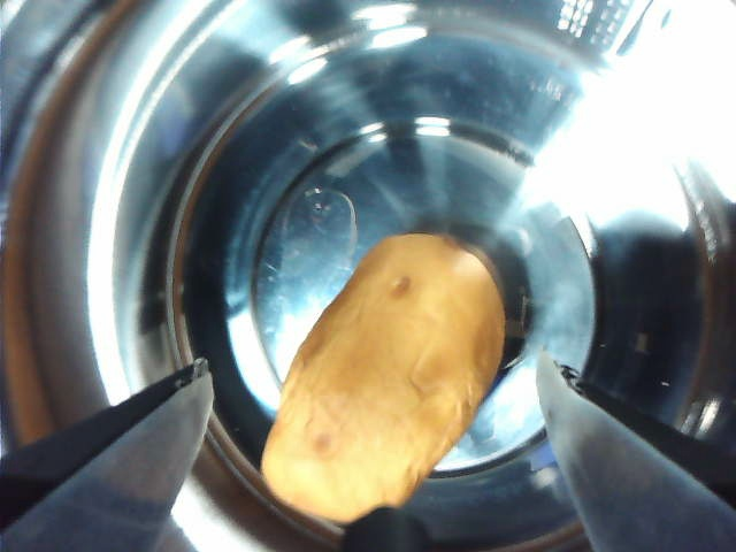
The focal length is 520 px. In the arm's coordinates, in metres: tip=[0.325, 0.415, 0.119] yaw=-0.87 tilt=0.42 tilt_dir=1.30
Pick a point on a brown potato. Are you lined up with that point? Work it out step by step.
Brown potato: pixel (391, 368)
Spot straight below the gripper: (376, 374)
Gap right in the image ≈ 0.003 m
Gap up in the image ≈ 0.002 m
Image right, in the arm's axes = (cos(yaw), sin(yaw)) = (cos(-0.87), sin(-0.87)) = (0.645, -0.764)
Image up, in the arm's axes = (-sin(yaw), cos(yaw)) = (0.764, 0.645)
Move = gap right * image right + gap up * image up = 0.003 * (0.645, -0.764) + 0.002 * (0.764, 0.645) = (0.003, -0.001) m
Target = tip + move = (0.325, 0.415) + (0.003, -0.001) = (0.328, 0.414) m
Distance to move = sqrt(0.003^2 + (-0.001)^2) = 0.003 m
Lined up (within 0.02 m)? 0.003 < 0.02, so yes
